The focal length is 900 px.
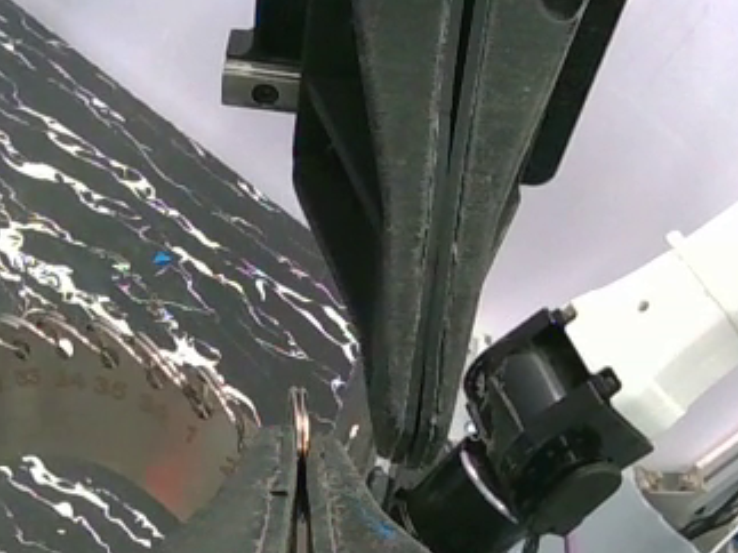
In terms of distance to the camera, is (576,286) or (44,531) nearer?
(44,531)

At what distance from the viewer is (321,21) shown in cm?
17.6

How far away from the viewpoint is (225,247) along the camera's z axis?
60.8 centimetres

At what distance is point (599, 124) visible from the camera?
2.246 ft

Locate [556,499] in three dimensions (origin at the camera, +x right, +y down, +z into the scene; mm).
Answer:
(91, 109, 435)

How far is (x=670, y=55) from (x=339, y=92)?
54.0 cm

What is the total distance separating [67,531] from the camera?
35.4 cm

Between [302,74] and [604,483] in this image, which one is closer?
[302,74]

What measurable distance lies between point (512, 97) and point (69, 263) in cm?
38.6

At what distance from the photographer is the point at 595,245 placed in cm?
72.4

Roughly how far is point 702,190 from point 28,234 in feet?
1.591

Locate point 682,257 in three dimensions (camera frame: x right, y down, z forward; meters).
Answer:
(0.146, -0.008, 0.430)

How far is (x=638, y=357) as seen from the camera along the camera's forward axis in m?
0.425

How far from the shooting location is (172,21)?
69.1 centimetres

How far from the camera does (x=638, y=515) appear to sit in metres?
0.725

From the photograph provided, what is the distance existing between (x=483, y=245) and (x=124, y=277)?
393 mm

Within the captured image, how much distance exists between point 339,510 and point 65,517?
29.2 centimetres

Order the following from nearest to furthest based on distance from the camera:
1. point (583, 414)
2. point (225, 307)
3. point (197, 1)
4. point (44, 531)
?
point (44, 531) → point (583, 414) → point (225, 307) → point (197, 1)

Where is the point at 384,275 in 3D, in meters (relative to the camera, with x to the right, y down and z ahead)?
(0.003, 0.000, 0.150)

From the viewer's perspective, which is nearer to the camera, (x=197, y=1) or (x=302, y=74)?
(x=302, y=74)

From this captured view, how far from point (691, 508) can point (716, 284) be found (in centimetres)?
41.2

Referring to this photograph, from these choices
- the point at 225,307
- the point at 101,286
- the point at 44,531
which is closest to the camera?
the point at 44,531

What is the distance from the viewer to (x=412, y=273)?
14.9cm
